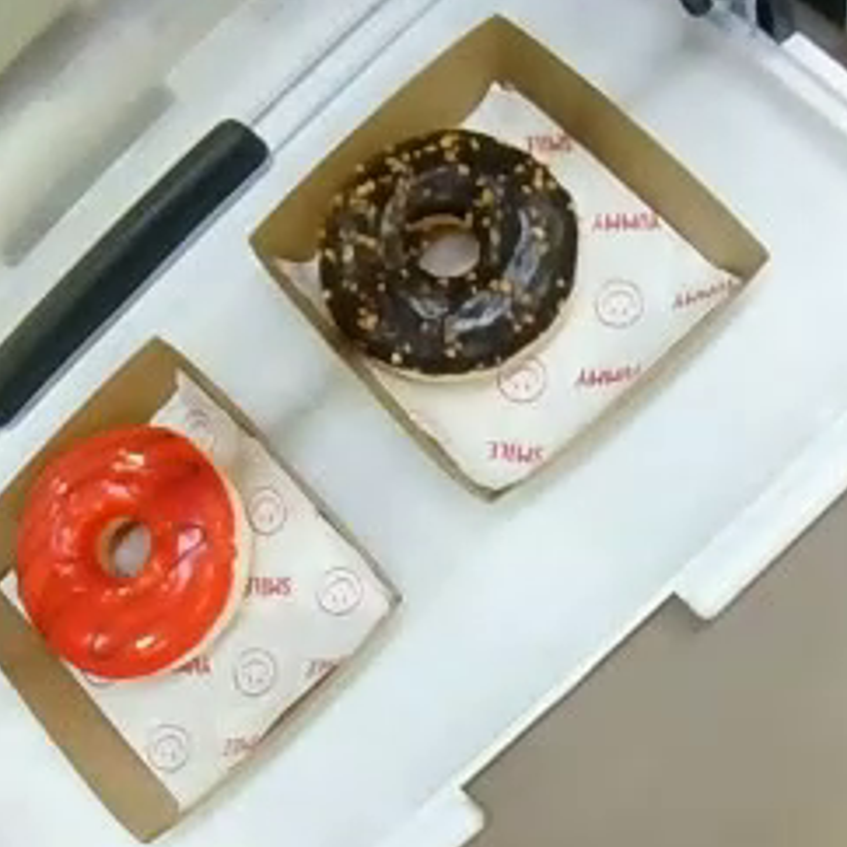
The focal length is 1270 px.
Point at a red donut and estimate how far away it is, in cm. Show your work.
Location: (127, 621)
Edges: (129, 428), (129, 677)
Apparent size = 677 - 428 = 249 px
Real size ≈ 9.1 cm
Depth = focal length × real size / apparent size = 1270 × 9.1 / 249 = 46.4 cm
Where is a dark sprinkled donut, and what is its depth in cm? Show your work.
Location: (446, 183)
Edges: (320, 253), (575, 253)
Apparent size = 575 - 320 = 255 px
Real size ≈ 9.2 cm
Depth = focal length × real size / apparent size = 1270 × 9.2 / 255 = 45.8 cm
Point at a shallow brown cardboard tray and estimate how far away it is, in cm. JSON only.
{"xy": [502, 50], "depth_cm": 44.8}
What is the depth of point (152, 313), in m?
0.496
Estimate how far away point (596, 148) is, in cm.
44.2
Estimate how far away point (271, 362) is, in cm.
47.8
